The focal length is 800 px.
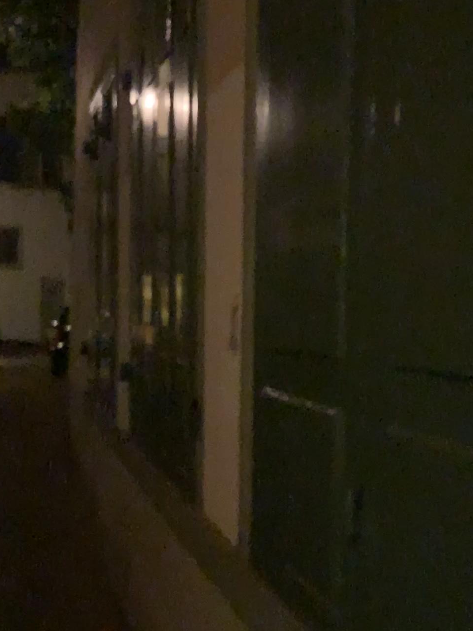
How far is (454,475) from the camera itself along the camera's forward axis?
113cm

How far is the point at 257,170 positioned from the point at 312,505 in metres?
0.86

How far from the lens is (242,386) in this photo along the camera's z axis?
2.18 m

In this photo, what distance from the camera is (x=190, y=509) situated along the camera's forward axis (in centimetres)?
278

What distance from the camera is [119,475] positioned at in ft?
14.5

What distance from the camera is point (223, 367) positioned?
2313 mm

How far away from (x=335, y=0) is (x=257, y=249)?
657 millimetres

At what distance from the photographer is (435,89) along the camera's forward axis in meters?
1.19

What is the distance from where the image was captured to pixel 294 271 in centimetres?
176

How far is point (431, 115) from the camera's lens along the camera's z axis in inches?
47.0

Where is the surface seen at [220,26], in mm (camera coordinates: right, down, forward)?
(-47, -855, 2391)

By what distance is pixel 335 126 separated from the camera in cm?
156

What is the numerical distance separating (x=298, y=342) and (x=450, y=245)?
66 cm

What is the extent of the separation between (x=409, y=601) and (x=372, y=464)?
0.78ft

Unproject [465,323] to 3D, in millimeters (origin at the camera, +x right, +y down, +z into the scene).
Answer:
(318, 11, 1101)

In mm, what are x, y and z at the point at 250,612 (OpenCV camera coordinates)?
(35, 761, 2040)
